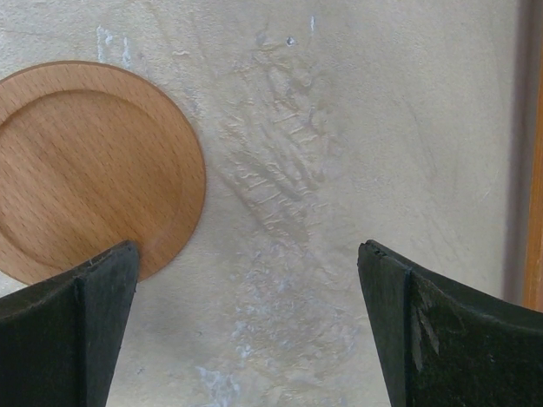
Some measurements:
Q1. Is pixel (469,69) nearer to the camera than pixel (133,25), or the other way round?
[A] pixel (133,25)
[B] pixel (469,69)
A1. A

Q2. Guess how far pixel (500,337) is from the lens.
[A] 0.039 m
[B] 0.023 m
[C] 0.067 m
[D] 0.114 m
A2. C

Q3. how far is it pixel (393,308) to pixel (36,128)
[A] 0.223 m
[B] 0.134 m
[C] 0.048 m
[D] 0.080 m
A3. B

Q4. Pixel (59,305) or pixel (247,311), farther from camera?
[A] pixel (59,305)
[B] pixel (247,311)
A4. B

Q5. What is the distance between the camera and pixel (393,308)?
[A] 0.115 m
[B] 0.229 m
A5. A

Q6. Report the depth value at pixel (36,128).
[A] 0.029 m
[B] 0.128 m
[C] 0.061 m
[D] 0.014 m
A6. B

